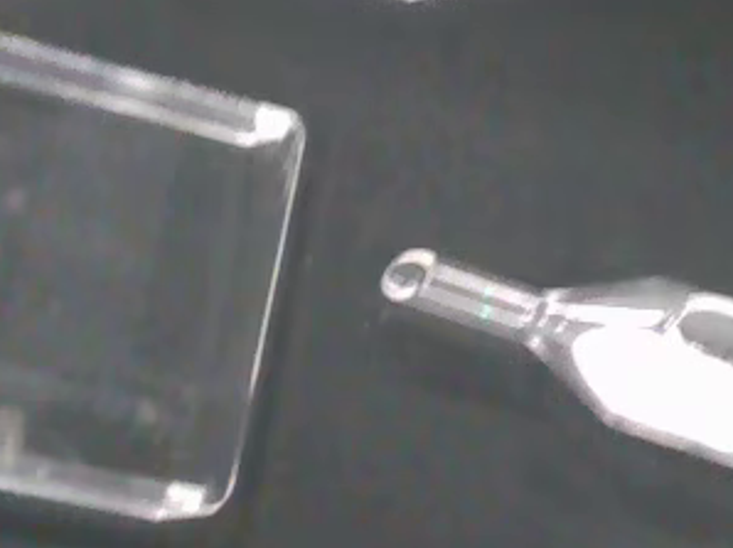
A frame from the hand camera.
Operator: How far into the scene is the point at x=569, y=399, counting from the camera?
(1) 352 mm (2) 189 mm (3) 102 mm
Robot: 1
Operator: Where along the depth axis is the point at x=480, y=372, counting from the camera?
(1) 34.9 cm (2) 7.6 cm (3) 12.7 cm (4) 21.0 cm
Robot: 1
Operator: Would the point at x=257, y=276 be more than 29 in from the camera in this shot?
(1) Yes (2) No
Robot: 2
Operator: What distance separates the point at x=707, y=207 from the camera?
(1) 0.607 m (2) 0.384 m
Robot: 2
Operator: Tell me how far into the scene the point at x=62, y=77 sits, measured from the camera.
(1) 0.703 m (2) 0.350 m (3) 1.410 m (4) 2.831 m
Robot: 2
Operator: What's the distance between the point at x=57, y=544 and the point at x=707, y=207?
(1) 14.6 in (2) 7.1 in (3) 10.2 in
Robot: 2
